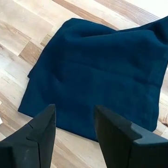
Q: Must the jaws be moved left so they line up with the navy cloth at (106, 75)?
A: nope
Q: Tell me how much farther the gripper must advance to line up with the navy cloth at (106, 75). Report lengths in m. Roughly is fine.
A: 0.15 m
